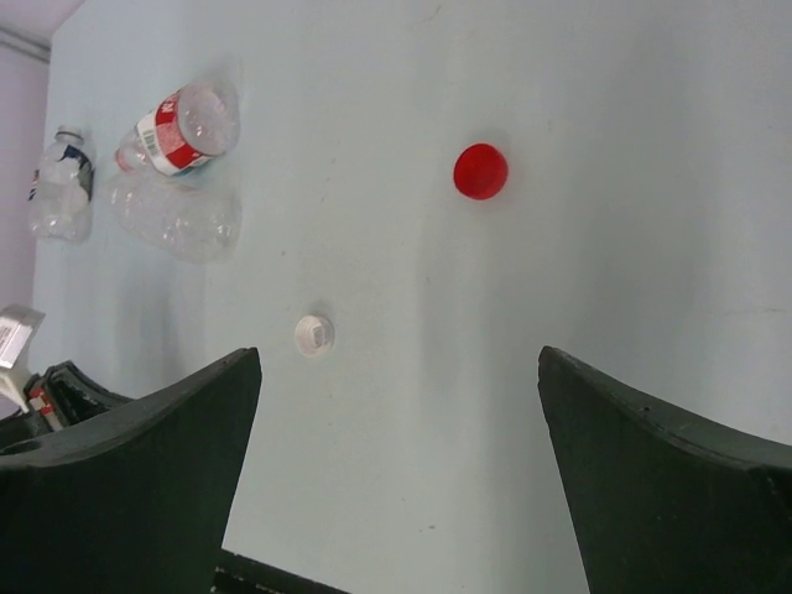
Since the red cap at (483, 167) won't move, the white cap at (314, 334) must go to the right in the image to meet it.
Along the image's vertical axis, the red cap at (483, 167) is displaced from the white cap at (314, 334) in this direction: up.
